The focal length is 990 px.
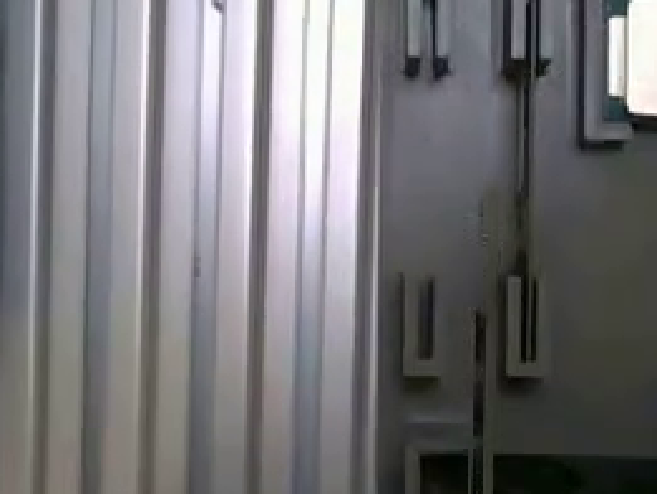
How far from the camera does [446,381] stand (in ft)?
1.196

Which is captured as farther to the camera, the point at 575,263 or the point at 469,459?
the point at 575,263

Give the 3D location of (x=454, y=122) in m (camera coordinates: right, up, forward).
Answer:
(0.047, 0.046, 0.368)

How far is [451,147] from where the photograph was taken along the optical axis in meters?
0.368

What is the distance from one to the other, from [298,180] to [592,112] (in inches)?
4.36

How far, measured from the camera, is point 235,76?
0.379 metres

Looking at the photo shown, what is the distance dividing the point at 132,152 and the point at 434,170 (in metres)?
0.112

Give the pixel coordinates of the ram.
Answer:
[479, 459]

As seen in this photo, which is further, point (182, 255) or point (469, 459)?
point (182, 255)

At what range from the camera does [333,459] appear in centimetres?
37.2

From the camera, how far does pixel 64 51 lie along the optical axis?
38.0 cm

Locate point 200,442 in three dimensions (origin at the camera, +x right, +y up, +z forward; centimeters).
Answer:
(-4.8, -7.4, 37.4)

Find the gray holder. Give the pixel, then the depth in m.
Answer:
(655, 258), 0.363 m

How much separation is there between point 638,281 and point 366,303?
0.102 meters

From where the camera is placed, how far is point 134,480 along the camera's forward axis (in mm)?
374

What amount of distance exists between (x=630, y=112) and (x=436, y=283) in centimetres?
9.4

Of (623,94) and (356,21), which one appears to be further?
(356,21)

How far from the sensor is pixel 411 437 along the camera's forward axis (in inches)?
13.85

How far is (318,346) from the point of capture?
1.226 feet
